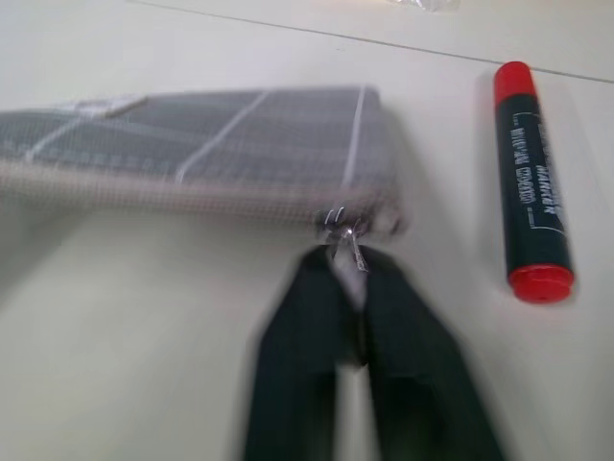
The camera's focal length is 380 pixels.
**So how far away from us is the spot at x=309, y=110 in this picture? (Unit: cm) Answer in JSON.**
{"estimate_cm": 13.6}

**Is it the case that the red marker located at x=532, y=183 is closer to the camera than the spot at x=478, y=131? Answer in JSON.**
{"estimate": true}

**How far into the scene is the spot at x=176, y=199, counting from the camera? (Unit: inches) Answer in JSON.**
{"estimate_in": 3.3}

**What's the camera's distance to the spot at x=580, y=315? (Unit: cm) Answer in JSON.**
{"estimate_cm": 12.2}

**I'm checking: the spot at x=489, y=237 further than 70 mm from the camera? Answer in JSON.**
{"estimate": true}

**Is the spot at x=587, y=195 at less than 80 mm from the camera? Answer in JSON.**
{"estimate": false}

